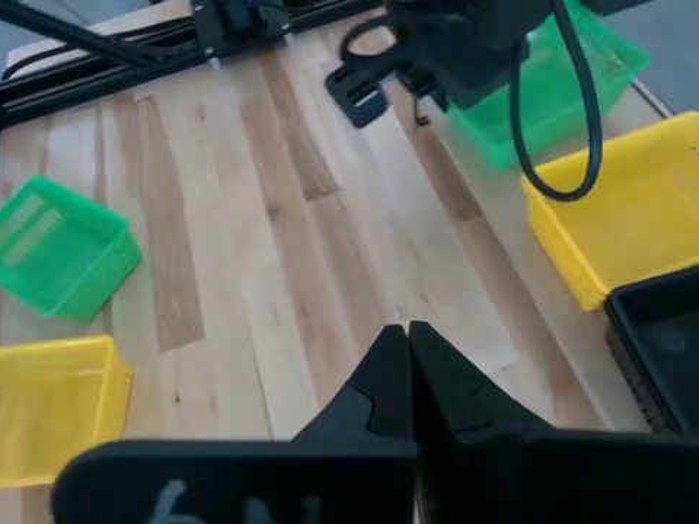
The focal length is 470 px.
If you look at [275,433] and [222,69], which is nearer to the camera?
[275,433]

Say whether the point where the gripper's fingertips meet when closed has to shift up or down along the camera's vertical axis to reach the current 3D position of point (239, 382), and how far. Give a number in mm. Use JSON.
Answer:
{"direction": "down", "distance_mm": 90}

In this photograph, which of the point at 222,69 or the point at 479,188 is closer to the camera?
the point at 479,188

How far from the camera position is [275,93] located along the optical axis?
0.610 meters

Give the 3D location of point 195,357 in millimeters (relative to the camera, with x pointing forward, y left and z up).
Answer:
(444, 145, -90)

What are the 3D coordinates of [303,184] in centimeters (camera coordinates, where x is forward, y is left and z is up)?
(52.8, 5.1, 8.7)

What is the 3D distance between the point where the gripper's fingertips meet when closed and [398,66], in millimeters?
308

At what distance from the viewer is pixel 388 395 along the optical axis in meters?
0.069

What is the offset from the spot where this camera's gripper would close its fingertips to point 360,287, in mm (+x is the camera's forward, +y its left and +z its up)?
(346, 1, -6)

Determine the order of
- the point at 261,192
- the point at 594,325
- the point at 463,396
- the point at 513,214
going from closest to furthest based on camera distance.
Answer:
1. the point at 463,396
2. the point at 594,325
3. the point at 513,214
4. the point at 261,192

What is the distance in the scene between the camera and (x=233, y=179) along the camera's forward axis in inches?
21.53

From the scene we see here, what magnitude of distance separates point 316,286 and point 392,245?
8.6 cm

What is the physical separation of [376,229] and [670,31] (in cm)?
193.8

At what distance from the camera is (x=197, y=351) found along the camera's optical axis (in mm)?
446

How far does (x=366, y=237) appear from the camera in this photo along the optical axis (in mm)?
481

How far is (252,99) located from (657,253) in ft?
1.601

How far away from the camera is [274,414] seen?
0.407 m

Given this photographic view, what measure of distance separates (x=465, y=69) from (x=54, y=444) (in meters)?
0.463

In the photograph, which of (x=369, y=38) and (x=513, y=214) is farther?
(x=369, y=38)

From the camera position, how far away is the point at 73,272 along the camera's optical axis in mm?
513

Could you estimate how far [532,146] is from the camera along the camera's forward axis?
0.459 m

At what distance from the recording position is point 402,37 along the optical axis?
344 mm

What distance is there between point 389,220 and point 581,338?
0.693 feet

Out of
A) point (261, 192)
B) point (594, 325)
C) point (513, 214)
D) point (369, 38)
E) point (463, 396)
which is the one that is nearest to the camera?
point (463, 396)

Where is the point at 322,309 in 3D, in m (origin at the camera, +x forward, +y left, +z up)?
(0.449, 0.025, -0.045)

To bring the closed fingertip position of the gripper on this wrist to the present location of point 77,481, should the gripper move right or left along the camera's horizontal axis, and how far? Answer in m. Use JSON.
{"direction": "left", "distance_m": 0.032}

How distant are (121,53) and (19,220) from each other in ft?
0.879
